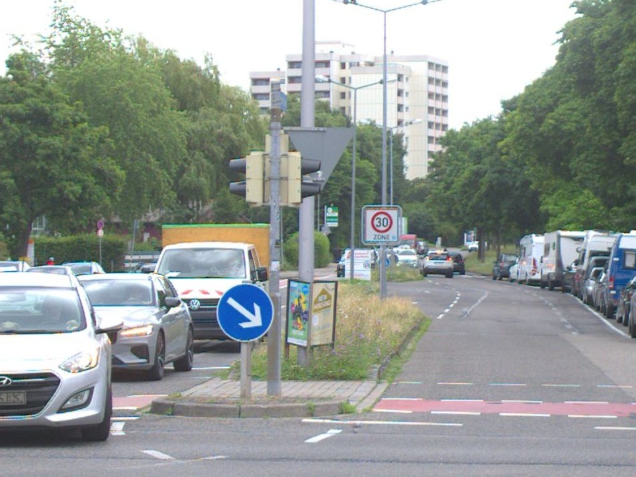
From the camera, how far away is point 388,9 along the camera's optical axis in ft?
207

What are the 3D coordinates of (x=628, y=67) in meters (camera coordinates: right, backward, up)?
(6.57, -48.01, 3.60)

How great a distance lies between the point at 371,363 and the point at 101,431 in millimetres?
11017

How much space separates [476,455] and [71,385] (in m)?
3.69

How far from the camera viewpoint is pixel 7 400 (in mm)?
19099

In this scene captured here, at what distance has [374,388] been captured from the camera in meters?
27.0

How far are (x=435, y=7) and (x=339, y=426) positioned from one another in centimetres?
4251

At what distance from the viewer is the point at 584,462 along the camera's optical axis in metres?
17.4

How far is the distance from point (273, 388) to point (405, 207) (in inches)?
1161

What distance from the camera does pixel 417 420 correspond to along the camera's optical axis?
2177 cm

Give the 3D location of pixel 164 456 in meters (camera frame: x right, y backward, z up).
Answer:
(-1.21, -17.82, -1.70)

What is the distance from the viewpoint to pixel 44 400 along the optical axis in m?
19.4

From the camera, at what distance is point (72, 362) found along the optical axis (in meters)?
19.5

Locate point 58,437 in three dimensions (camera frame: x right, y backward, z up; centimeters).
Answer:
(-225, -1963, -171)

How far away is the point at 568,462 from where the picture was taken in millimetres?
17417

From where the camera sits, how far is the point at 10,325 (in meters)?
20.2
